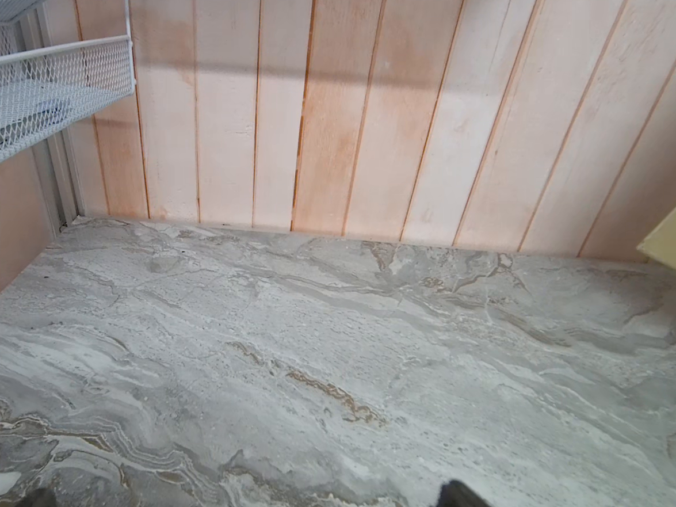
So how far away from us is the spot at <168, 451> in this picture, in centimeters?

The depth is 20.6 cm.

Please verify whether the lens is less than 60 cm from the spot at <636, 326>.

Yep.

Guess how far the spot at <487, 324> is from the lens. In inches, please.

Estimated at 14.3 in.

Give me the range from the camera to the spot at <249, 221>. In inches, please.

It's roughly 18.2 in from the lens.

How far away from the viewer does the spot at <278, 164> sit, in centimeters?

Roughly 43.8 cm.

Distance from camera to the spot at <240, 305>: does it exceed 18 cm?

Yep.

